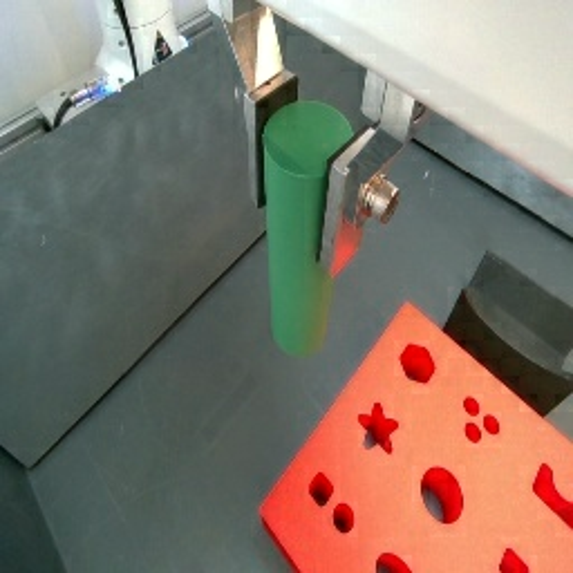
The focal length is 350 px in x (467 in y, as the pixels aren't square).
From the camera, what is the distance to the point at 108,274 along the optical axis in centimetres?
39.0

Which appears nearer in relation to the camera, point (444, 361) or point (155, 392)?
point (444, 361)

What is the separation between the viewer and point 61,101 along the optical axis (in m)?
0.594

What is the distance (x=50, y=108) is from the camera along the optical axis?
58.9cm

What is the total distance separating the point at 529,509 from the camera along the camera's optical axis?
0.291 meters

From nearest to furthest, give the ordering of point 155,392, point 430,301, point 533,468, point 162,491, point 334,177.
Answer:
point 334,177, point 533,468, point 162,491, point 155,392, point 430,301

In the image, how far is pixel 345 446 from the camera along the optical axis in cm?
31.8

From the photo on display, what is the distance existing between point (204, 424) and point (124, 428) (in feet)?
0.290

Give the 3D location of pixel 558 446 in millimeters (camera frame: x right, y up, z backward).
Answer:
(251, -106, -313)

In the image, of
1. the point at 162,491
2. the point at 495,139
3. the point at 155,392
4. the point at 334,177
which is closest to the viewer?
the point at 495,139

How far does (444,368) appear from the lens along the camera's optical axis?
0.351 meters

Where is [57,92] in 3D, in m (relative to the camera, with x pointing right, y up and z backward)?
(-0.394, 0.260, -0.613)

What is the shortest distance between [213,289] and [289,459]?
0.635ft

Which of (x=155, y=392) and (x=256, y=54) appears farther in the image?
(x=155, y=392)

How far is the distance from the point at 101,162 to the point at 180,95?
113 mm

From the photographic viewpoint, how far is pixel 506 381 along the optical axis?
37.5cm

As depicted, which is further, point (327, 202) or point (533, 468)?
point (533, 468)

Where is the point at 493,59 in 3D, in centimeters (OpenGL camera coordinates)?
(3.7, 3.0, -6.0)

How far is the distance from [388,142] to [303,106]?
0.136 ft

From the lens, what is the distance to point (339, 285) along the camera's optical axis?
0.463 m

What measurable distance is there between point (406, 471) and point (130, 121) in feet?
1.297

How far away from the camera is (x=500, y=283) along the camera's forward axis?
1.410 feet

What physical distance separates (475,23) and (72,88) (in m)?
0.727
